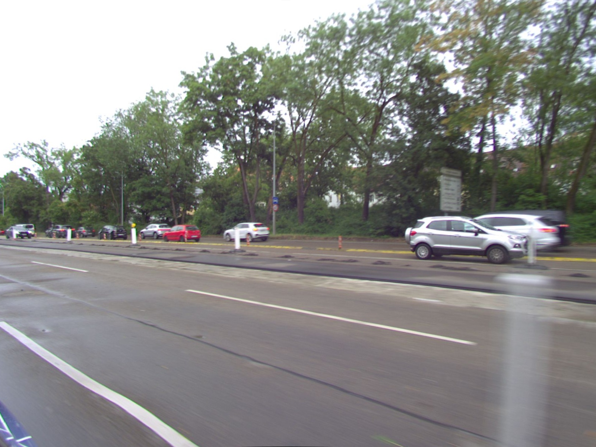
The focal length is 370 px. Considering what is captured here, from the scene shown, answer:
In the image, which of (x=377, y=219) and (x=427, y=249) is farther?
(x=377, y=219)

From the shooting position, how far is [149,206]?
44071 mm

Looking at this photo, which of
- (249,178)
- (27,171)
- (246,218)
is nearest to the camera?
(246,218)

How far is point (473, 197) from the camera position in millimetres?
27145

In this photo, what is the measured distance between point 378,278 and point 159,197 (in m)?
38.9

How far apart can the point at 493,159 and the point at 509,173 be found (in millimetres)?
3466

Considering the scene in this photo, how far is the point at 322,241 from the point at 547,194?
14003 millimetres

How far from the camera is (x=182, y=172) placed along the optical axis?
47.2 metres

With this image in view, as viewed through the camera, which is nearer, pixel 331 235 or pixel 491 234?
pixel 491 234

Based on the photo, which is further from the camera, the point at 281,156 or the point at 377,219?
the point at 281,156

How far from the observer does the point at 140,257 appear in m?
17.7

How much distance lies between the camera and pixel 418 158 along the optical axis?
24327 millimetres

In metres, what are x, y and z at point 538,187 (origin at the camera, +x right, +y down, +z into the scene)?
(14.32, -2.06, 22.52)

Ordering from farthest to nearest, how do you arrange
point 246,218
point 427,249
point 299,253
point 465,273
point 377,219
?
point 246,218, point 377,219, point 299,253, point 427,249, point 465,273

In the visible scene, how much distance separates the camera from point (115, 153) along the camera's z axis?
1810 inches

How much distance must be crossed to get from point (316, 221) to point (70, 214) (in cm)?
5261

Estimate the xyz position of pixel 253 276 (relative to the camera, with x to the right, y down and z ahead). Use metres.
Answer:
(-1.28, 1.48, 10.66)

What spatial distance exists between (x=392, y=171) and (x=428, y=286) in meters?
16.3

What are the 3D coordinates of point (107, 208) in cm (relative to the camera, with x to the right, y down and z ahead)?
(-2786, -220, 5348)

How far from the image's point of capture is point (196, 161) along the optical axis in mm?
45961

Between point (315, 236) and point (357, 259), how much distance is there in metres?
16.3

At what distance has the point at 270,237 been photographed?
1134 inches

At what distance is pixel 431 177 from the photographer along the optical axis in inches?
1163
